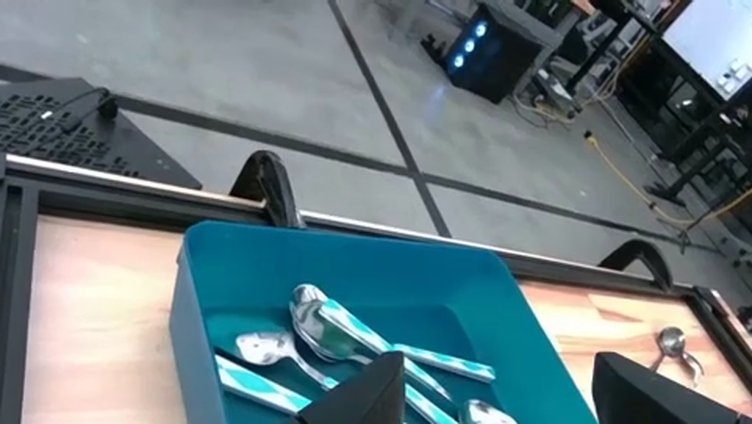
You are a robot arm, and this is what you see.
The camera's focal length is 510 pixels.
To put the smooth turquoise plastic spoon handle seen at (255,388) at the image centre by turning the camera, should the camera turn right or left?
Left
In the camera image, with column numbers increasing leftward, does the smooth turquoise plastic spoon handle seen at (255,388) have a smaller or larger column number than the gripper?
Larger
